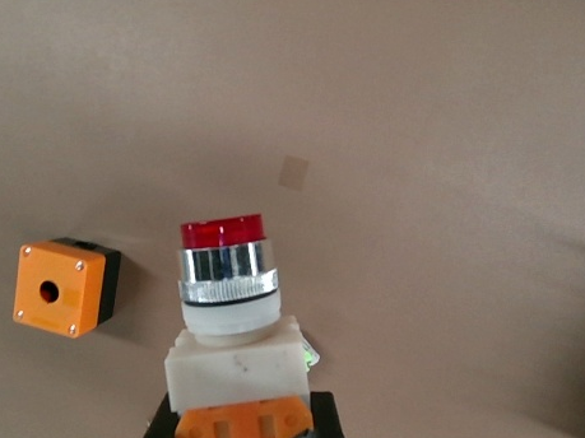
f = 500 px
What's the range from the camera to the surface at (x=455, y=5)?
17.0 inches
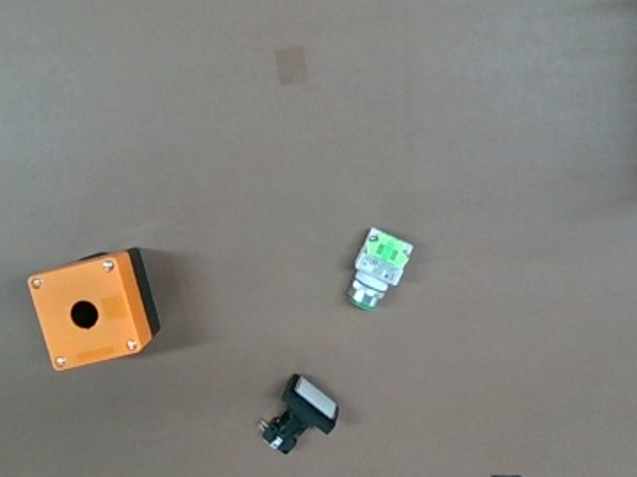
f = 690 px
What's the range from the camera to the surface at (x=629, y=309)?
22.9 inches
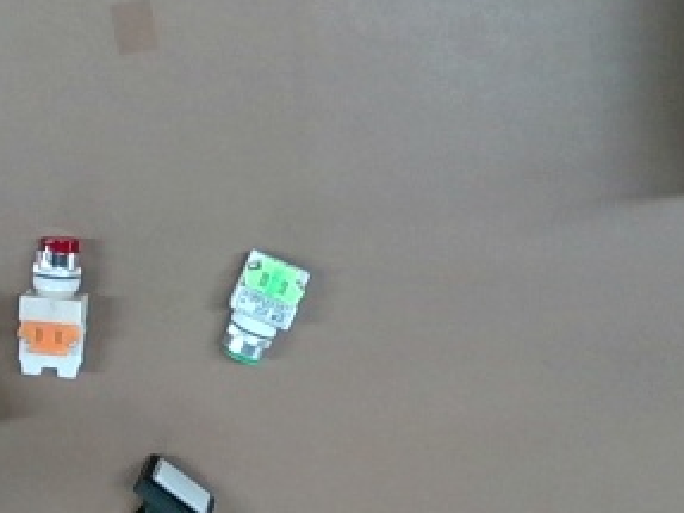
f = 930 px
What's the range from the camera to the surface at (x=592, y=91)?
22.6 inches
